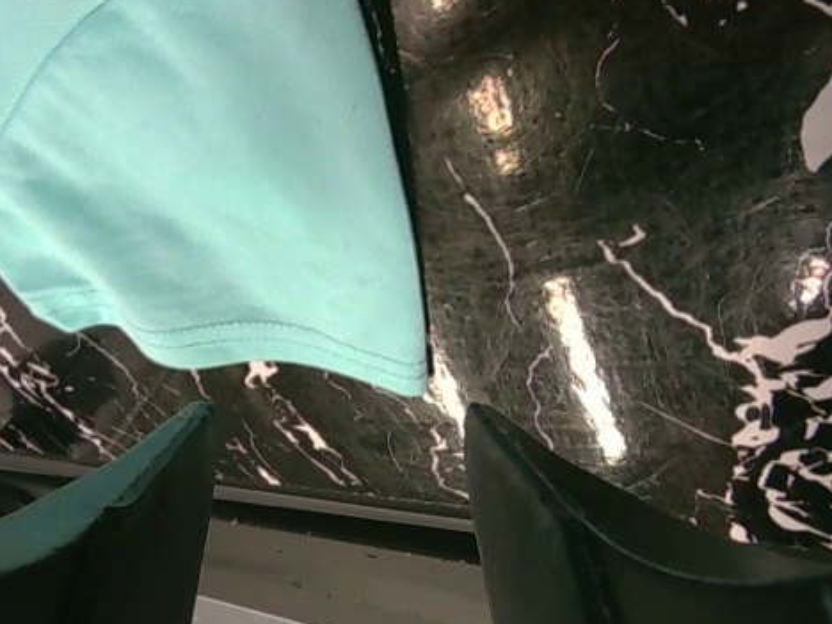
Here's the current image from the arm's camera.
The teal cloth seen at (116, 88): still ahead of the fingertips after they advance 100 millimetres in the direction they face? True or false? false
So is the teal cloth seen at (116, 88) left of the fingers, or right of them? Relative to the end effector, the teal cloth seen at (116, 88) falls on the left.
